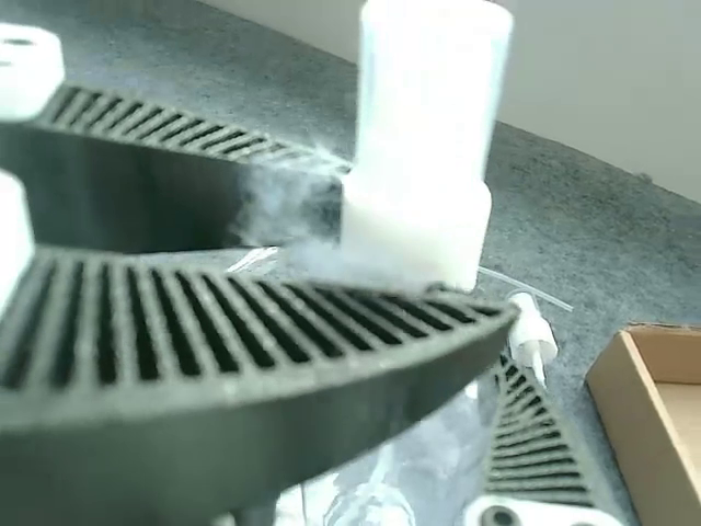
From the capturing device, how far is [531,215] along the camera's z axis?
1.239 feet

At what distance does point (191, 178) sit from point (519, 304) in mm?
232

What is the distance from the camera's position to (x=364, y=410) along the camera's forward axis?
0.059 m

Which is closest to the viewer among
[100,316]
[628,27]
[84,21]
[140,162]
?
[100,316]

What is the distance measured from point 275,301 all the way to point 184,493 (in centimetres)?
2.6

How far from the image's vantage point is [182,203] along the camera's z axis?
3.67 inches

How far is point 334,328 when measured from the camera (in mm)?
67

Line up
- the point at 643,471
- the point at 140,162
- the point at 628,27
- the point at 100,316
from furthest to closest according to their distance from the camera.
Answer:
the point at 628,27
the point at 643,471
the point at 140,162
the point at 100,316

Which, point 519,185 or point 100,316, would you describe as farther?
point 519,185

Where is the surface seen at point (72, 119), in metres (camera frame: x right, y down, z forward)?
(-0.050, -0.025, 0.086)

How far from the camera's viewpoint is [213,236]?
98 mm

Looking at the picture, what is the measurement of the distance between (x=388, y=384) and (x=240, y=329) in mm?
20

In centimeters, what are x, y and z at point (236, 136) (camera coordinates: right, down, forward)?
(-2.5, -2.5, 9.7)

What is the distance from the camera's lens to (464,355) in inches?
2.82

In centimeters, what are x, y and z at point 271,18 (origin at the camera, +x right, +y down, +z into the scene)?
(-10.4, -27.4, 55.5)

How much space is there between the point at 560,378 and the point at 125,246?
0.242m

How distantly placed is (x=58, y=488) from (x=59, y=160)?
0.059 metres

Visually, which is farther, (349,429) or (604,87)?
(604,87)

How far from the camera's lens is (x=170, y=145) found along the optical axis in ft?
0.289

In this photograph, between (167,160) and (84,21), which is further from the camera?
(84,21)

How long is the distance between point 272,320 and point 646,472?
219 millimetres

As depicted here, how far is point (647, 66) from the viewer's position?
38.5cm

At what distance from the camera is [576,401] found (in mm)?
260
